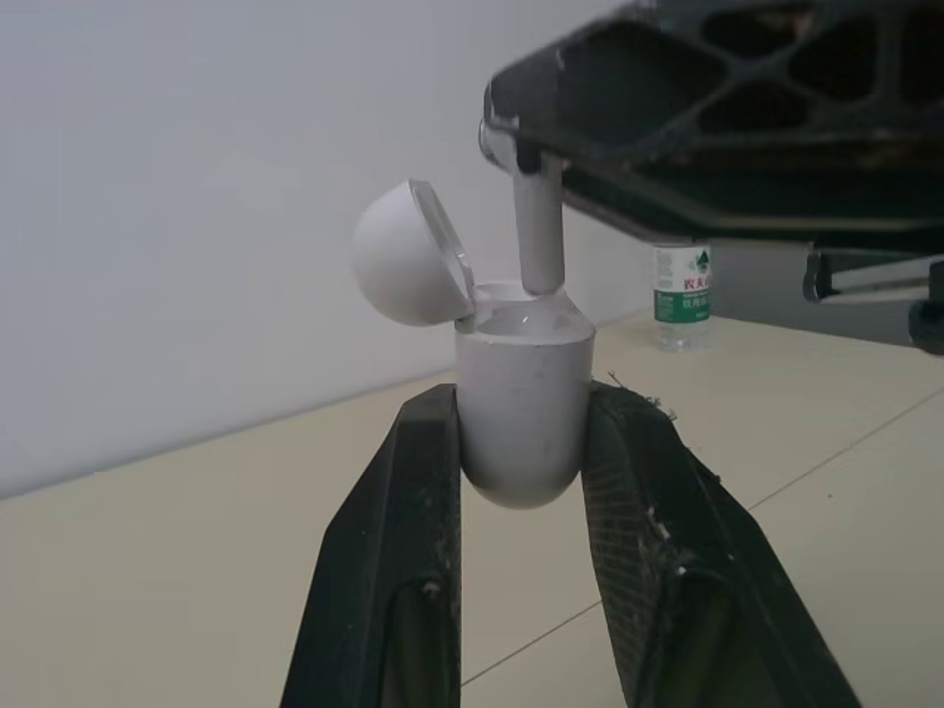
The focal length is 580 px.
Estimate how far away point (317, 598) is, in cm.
5.9
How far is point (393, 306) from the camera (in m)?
0.082
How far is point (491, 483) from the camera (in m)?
0.087
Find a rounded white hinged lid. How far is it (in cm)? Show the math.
Pixel: (407, 254)
Edges: (378, 200), (438, 321)
Apparent size = sqrt((438 - 378)^2 + (321 - 200)^2) = 135 px
Real size ≈ 1.8 cm
Depth = focal length * real size / apparent size = 580 * 1.8 / 135 = 7.7 cm
